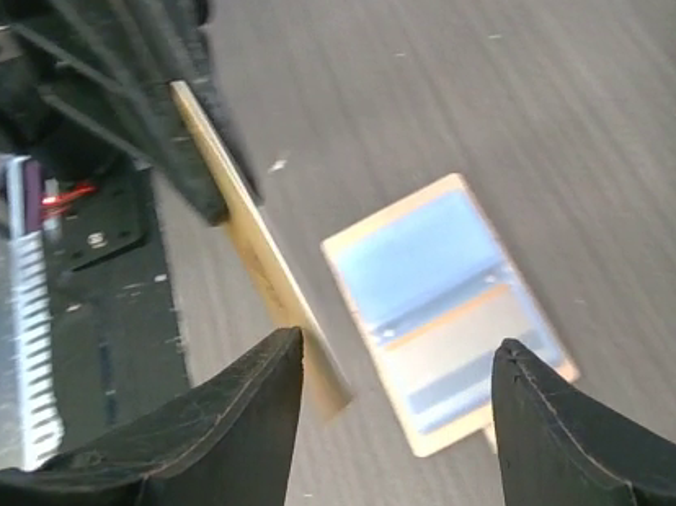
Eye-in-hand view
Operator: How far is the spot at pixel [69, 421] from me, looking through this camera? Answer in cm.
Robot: 44.9
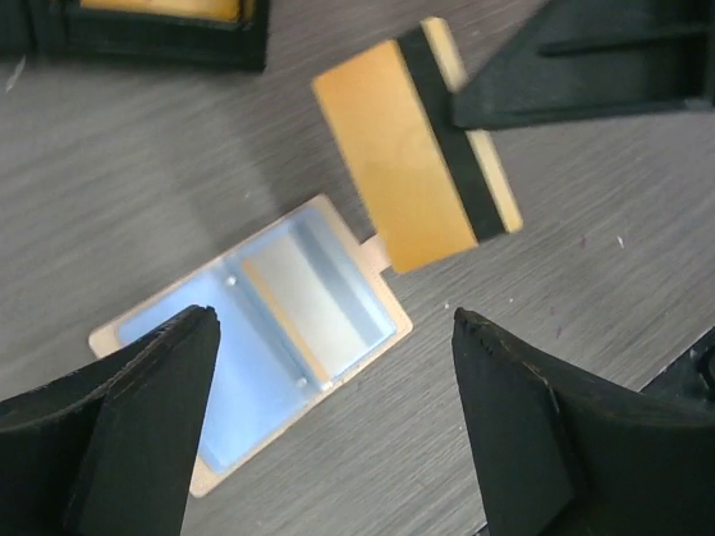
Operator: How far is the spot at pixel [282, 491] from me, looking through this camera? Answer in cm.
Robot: 28.0
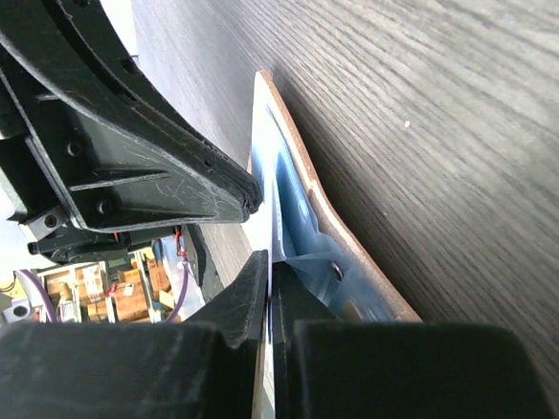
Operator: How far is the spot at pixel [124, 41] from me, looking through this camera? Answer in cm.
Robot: 59.1
